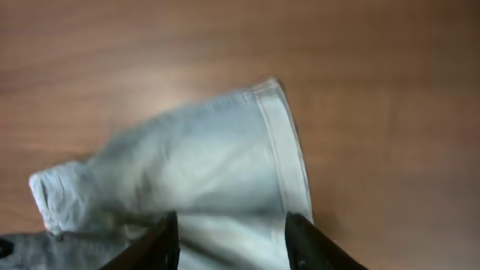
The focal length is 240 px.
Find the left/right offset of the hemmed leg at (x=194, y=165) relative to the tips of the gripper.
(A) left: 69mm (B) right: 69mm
A
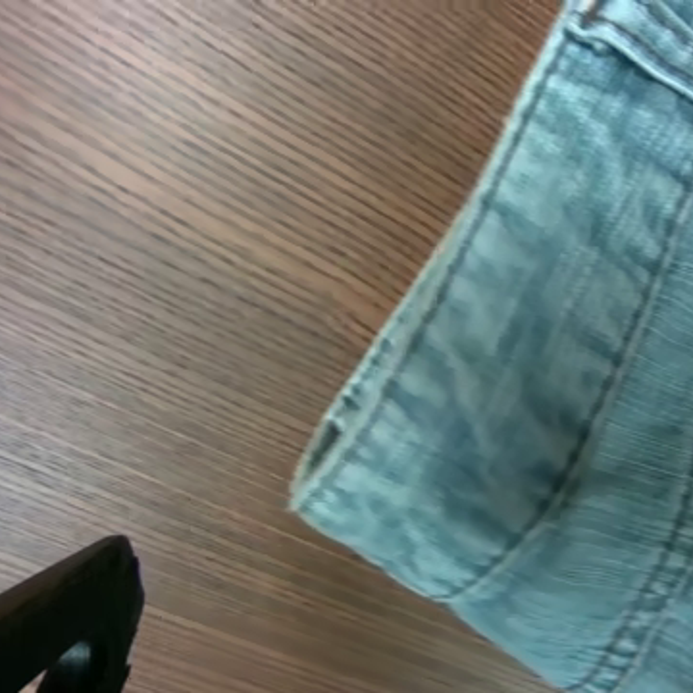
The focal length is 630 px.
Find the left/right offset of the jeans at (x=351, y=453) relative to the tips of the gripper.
Left: 14mm.
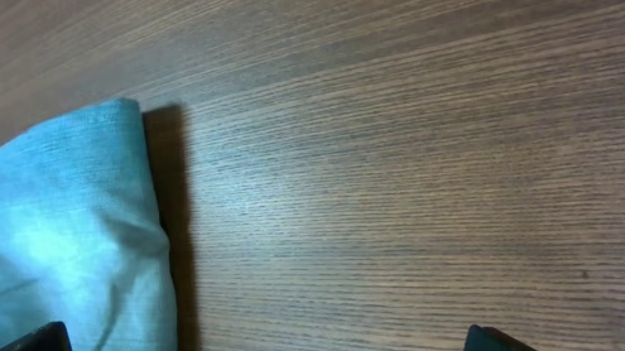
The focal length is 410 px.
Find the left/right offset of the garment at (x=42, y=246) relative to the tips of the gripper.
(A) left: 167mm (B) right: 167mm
A
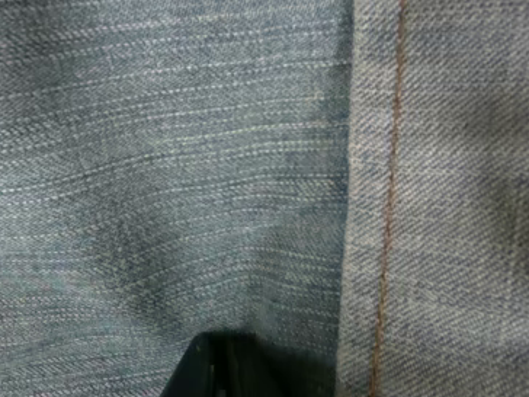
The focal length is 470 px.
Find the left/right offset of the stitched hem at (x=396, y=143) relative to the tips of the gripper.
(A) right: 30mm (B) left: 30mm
A
